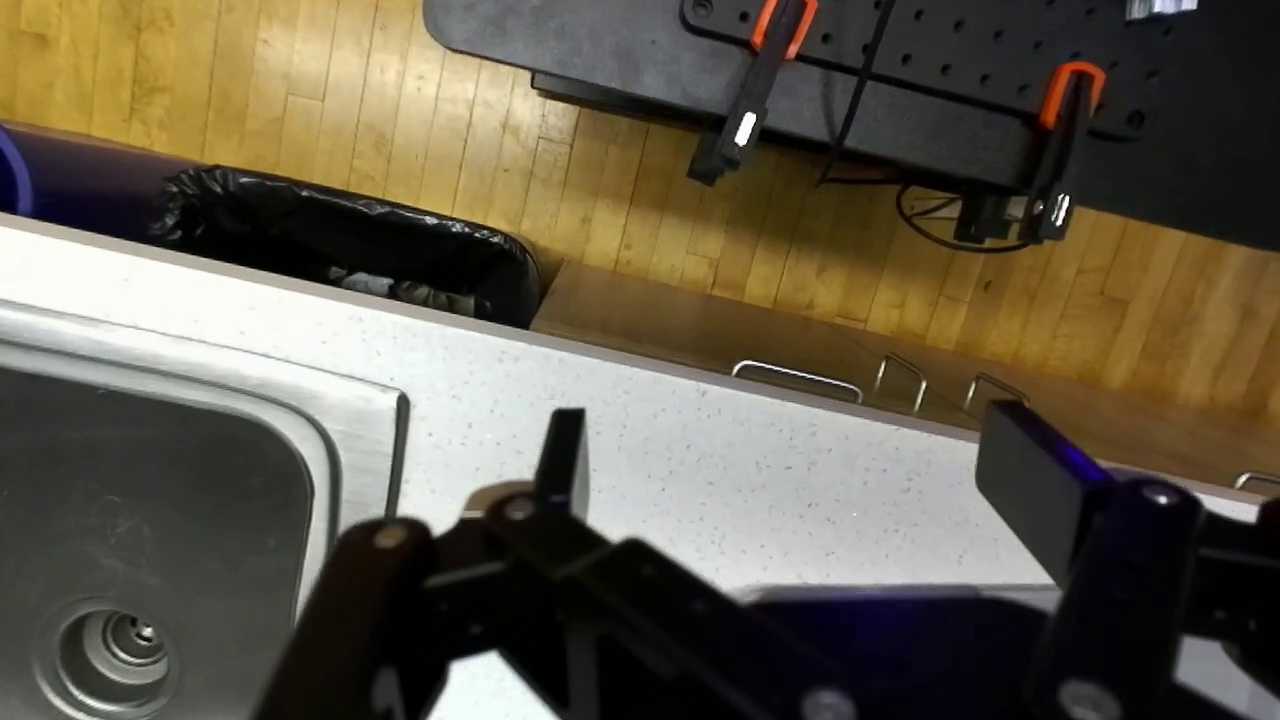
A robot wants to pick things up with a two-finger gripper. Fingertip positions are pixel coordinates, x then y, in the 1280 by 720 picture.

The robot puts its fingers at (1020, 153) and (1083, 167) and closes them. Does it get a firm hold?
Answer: Yes

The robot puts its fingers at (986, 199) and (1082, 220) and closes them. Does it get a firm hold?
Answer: Yes

